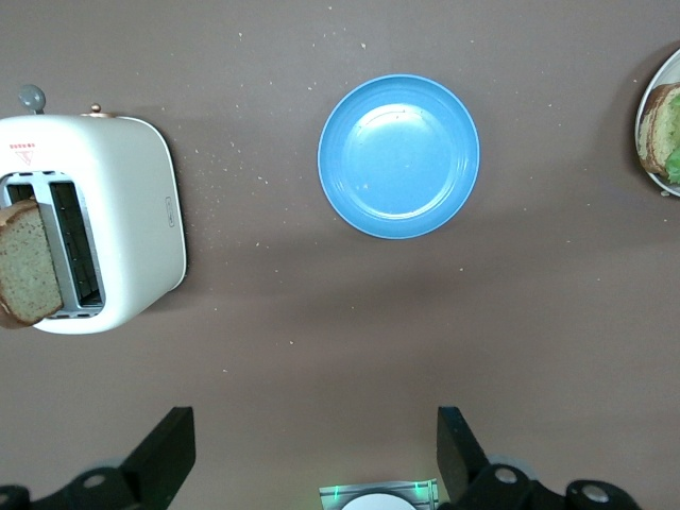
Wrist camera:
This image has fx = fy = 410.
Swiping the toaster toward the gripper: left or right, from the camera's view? right
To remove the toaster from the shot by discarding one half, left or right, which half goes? left
